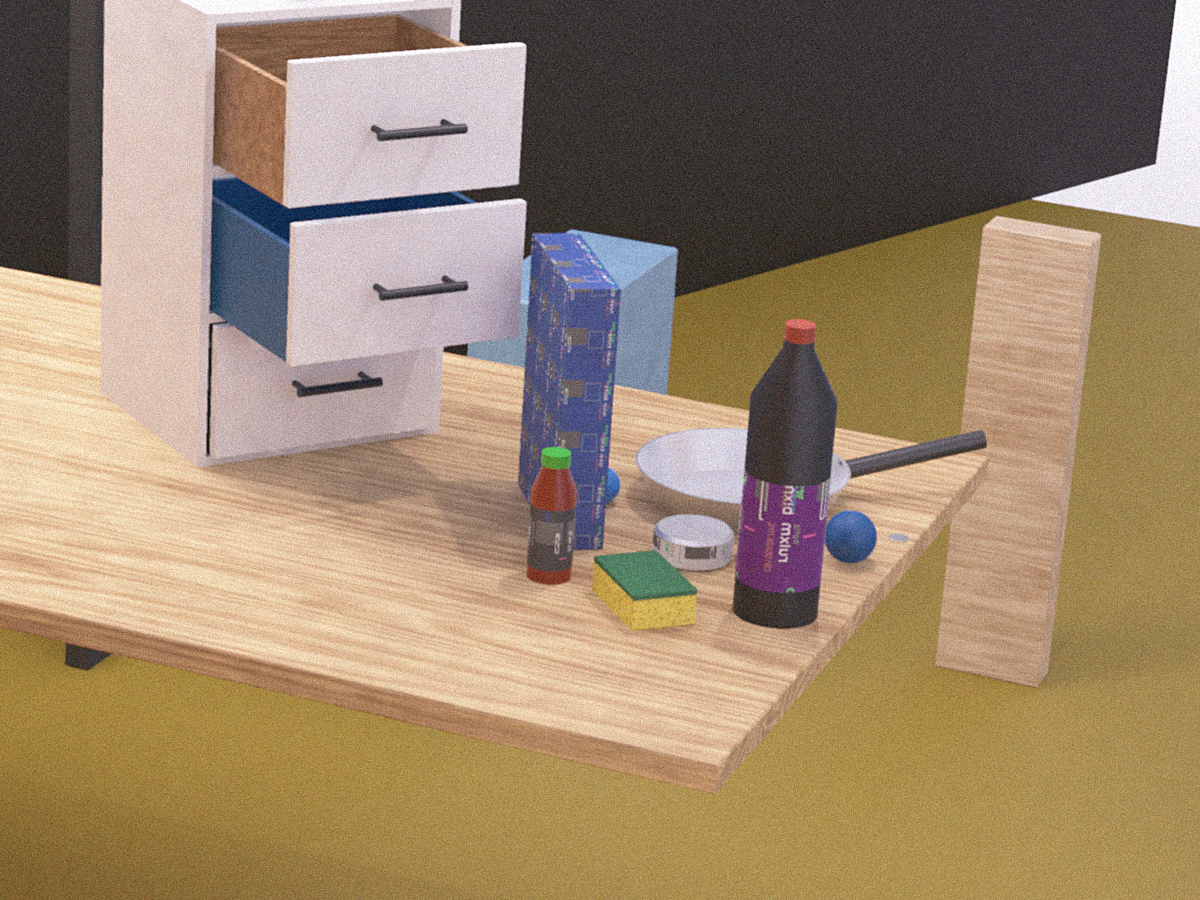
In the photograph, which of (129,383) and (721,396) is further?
(721,396)

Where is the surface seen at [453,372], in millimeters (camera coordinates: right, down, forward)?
(-179, -95, 3973)

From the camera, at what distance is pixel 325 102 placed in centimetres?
334.9

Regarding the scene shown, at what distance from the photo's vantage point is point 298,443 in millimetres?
3662

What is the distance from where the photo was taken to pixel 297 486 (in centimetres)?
358.1

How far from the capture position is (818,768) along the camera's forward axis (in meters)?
4.895

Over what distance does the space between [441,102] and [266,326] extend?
0.991 feet

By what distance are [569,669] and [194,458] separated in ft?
2.130

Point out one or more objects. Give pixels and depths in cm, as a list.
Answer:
- box (570,373): 338.4 cm
- ball (850,536): 344.0 cm

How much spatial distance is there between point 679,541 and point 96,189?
1674mm

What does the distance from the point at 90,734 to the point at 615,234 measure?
2.318m

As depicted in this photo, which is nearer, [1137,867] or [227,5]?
[227,5]

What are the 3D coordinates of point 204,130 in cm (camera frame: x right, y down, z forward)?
(-42.4, -34.2, 348.1)

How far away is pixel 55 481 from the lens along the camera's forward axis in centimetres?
354.8

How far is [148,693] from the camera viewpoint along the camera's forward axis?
4991 millimetres

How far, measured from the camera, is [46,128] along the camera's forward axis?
5.615 m

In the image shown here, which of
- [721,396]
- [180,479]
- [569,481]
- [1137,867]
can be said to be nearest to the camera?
[569,481]

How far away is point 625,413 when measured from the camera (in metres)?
3.874
